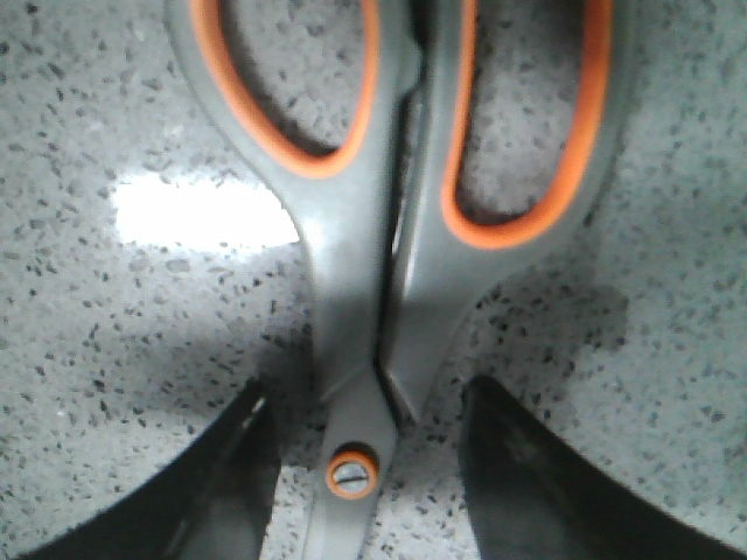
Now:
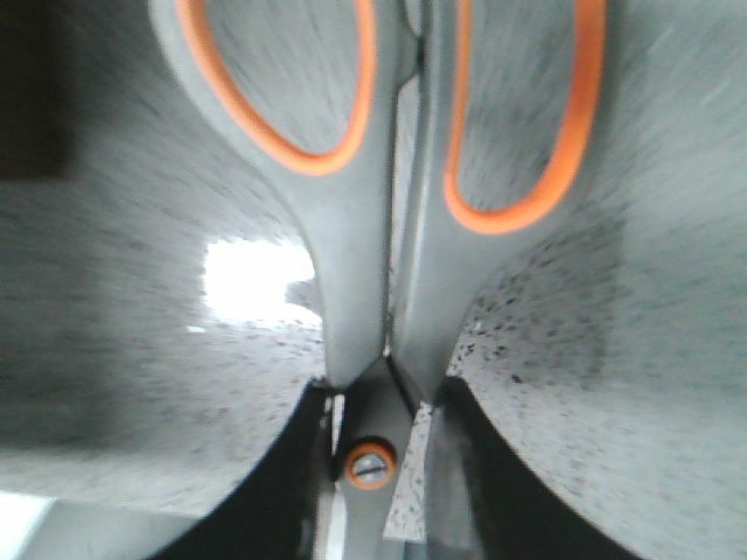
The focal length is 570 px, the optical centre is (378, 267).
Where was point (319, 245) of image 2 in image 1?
moved
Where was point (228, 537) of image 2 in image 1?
on the gripper
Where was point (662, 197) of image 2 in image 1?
out of view
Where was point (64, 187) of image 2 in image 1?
out of view
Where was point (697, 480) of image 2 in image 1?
out of view
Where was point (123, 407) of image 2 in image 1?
out of view
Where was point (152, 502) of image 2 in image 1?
out of view
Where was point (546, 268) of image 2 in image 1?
[615, 357]
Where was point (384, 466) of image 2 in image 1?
moved
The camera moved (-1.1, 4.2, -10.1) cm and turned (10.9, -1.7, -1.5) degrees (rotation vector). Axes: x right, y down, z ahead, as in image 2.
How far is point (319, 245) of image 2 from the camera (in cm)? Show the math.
In image 1: it moved, so can't triangulate
Depth by eye ~ 10.2 cm
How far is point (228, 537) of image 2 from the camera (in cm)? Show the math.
In image 1: it moves with the camera, so can't triangulate
Depth by eye ~ 6.6 cm
